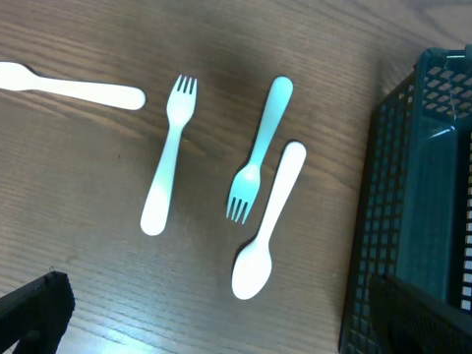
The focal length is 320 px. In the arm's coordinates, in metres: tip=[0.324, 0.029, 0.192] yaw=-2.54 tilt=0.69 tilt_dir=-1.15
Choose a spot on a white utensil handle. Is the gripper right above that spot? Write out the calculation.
White utensil handle: pixel (294, 156)
Spot straight below the gripper: (182, 261)
Gap right in the picture ≈ 0.107 m
Gap up in the picture ≈ 0.103 m
Picture right, in the arm's axes = (cos(yaw), sin(yaw)) = (cos(-2.54), sin(-2.54)) = (-0.824, -0.566)
Picture up, in the arm's axes = (-sin(yaw), cos(yaw)) = (0.566, -0.824)
Move = gap right × picture right + gap up × picture up = 0.107 × (-0.824, -0.566) + 0.103 × (0.566, -0.824) = (-0.030, -0.145) m
Goal = tip + move = (0.324, 0.029) + (-0.030, -0.145) = (0.294, -0.116) m
Distance to move = √((-0.030)² + (-0.145)²) = 0.148 m
Lined up (within 0.02 m)? 0.148 ≥ 0.02, so no
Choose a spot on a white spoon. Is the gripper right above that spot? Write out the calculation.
White spoon: pixel (252, 265)
Spot straight below the gripper: (182, 261)
Gap right in the picture ≈ 0.063 m
Gap up in the picture ≈ -0.003 m
Picture right, in the arm's axes = (cos(yaw), sin(yaw)) = (cos(-2.54), sin(-2.54)) = (-0.824, -0.566)
Picture up, in the arm's axes = (-sin(yaw), cos(yaw)) = (0.566, -0.824)
Move = gap right × picture right + gap up × picture up = 0.063 × (-0.824, -0.566) + (-0.003) × (0.566, -0.824) = (-0.054, -0.033) m
Goal = tip + move = (0.324, 0.029) + (-0.054, -0.033) = (0.270, -0.004) m
Distance to move = √((-0.054)² + (-0.033)²) = 0.063 m
Lined up (within 0.02 m)? 0.063 ≥ 0.02, so no
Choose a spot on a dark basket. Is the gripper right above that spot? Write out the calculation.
Dark basket: pixel (442, 229)
Spot straight below the gripper: (182, 261)
Gap right in the picture ≈ 0.266 m
Gap up in the picture ≈ 0.034 m
Picture right, in the arm's axes = (cos(yaw), sin(yaw)) = (cos(-2.54), sin(-2.54)) = (-0.824, -0.566)
Picture up, in the arm's axes = (-sin(yaw), cos(yaw)) = (0.566, -0.824)
Move = gap right × picture right + gap up × picture up = 0.266 × (-0.824, -0.566) + 0.034 × (0.566, -0.824) = (-0.200, -0.179) m
Goal = tip + move = (0.324, 0.029) + (-0.200, -0.179) = (0.124, -0.150) m
Distance to move = √((-0.200)² + (-0.179)²) = 0.268 m
Lined up (within 0.02 m)? 0.268 ≥ 0.02, so no
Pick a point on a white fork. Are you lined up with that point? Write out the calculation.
White fork: pixel (5, 75)
Spot straight below the gripper: (182, 261)
Gap right in the picture ≈ -0.173 m
Gap up in the picture ≈ 0.168 m
Picture right, in the arm's axes = (cos(yaw), sin(yaw)) = (cos(-2.54), sin(-2.54)) = (-0.824, -0.566)
Picture up, in the arm's axes = (-sin(yaw), cos(yaw)) = (0.566, -0.824)
Move = gap right × picture right + gap up × picture up = -0.173 × (-0.824, -0.566) + 0.168 × (0.566, -0.824) = (0.238, -0.041) m
Goal = tip + move = (0.324, 0.029) + (0.238, -0.041) = (0.562, -0.012) m
Distance to move = √(0.238² + (-0.041)²) = 0.242 m
Lined up (within 0.02 m)? 0.242 ≥ 0.02, so no
